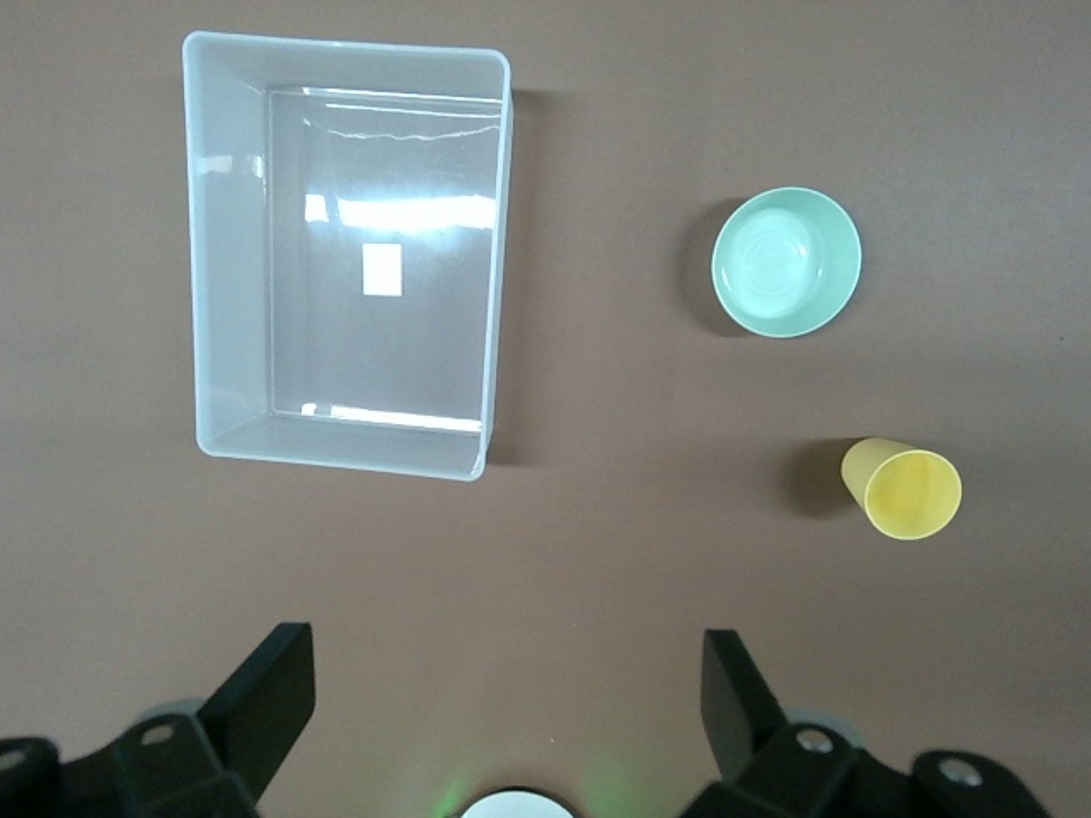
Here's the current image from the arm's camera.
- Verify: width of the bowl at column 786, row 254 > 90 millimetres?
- yes
